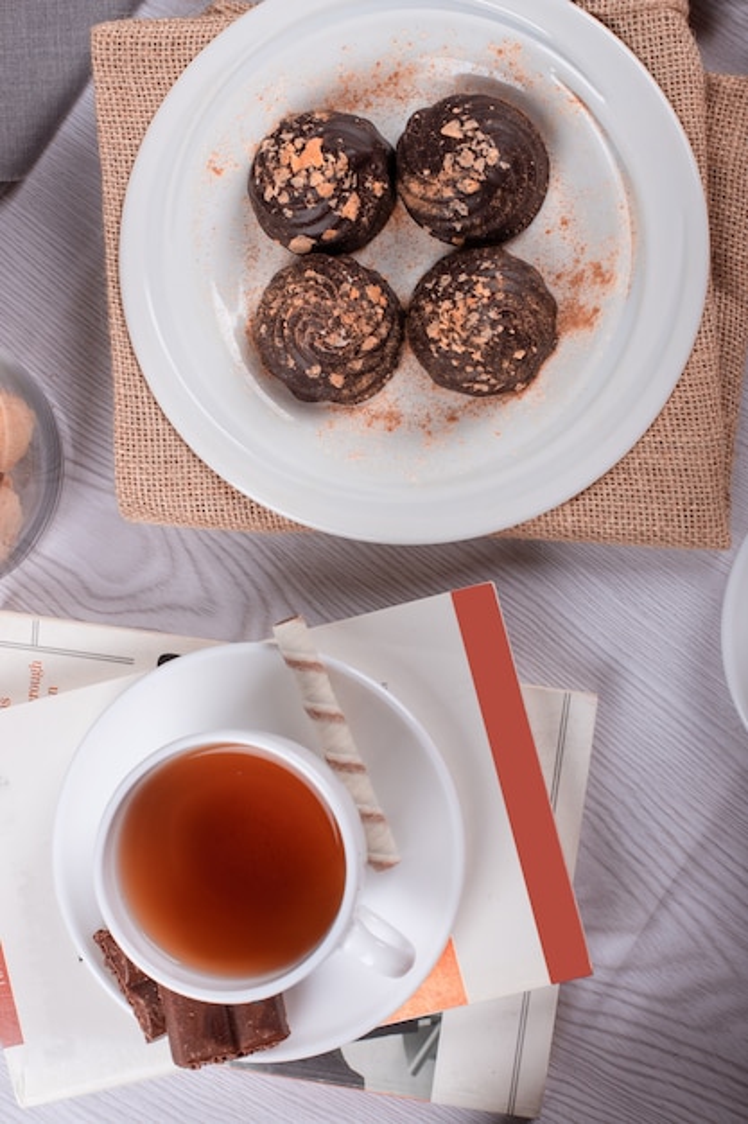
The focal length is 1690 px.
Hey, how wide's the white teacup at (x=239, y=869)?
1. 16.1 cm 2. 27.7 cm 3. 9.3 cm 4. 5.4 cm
3.
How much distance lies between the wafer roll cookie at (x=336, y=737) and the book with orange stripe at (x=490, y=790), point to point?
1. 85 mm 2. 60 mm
1.
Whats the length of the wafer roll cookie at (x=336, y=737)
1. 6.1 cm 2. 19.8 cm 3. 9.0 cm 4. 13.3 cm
3.
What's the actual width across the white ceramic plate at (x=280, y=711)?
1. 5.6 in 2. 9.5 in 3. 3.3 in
1.
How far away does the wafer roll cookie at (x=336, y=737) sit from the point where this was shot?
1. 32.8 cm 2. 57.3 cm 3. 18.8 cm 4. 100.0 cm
2.
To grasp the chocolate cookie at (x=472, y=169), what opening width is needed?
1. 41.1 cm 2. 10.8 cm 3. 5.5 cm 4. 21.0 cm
3.
